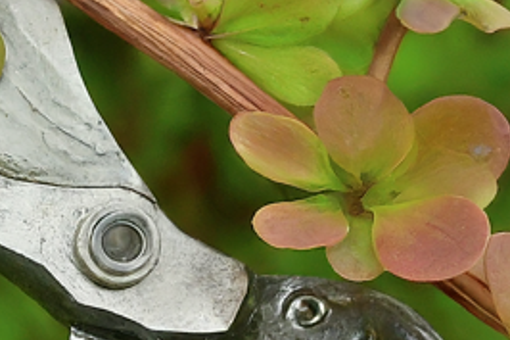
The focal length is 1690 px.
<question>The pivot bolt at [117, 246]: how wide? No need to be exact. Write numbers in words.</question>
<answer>One centimetre.</answer>
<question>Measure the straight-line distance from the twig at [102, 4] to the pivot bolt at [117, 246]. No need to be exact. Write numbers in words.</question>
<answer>Three centimetres.</answer>
